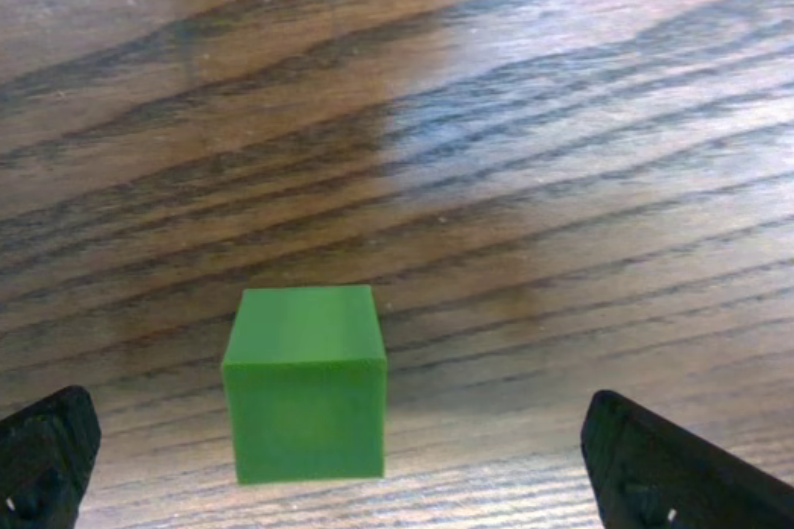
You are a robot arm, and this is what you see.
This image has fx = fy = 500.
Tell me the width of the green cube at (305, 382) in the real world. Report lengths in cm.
2.6

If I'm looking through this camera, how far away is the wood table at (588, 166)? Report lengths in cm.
9.5

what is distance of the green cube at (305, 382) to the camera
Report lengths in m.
0.080

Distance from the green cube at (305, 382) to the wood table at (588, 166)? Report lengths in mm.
67

